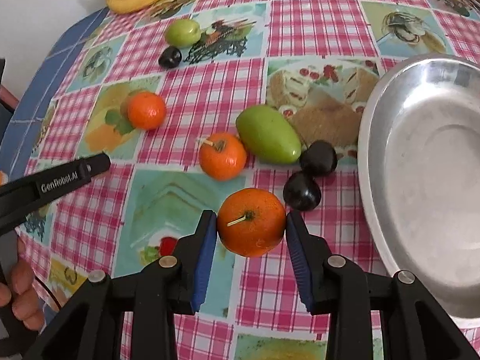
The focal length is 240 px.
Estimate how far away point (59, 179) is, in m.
0.101
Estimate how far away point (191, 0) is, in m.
0.343
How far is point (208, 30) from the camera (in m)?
0.292
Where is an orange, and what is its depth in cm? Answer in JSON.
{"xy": [250, 217], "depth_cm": 11.3}
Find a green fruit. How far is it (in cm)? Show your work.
Pixel: (264, 130)
Endpoints: (246, 108), (290, 163)
Size in the image = √((290 − 246)² + (163 − 108)²) = 70 px
Physical size ≈ 5.3 cm
Distance = focal length × physical size ÷ size in the image = 240 × 5.3 ÷ 70 = 18.2 cm
